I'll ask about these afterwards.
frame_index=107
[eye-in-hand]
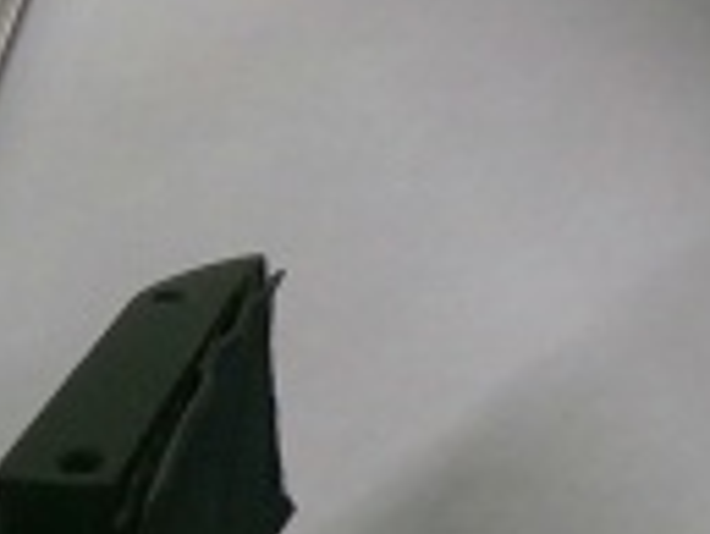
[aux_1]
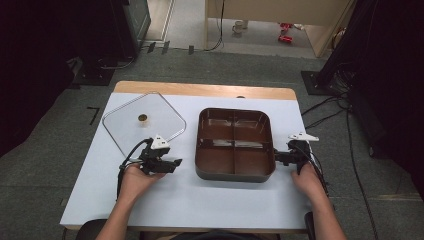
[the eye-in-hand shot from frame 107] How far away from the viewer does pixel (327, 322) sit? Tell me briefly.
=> I'd say 6 in.
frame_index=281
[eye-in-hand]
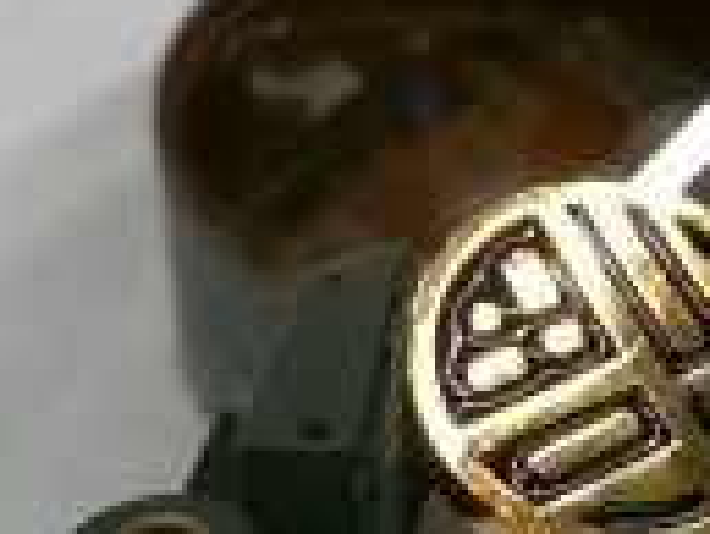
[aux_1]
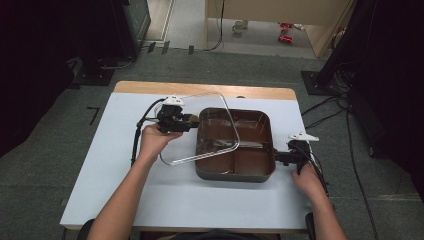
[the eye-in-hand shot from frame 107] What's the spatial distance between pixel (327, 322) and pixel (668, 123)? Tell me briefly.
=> Just about 2 in.
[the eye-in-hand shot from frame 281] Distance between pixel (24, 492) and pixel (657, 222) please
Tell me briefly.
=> Roughly 6 in in a straight line.
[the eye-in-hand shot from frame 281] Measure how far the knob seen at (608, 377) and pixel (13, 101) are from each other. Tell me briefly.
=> It's about 8 in.
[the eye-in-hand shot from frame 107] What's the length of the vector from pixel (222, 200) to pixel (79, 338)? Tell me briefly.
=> It's about 1 in.
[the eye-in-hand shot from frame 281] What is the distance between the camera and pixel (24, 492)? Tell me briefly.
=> 9 in or so.
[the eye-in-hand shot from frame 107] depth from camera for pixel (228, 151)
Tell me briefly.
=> 6 in, roughly.
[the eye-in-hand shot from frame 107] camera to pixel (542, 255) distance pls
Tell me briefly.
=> 6 in or so.
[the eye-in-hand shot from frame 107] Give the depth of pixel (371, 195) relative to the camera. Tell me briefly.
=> It's roughly 6 in from the lens.
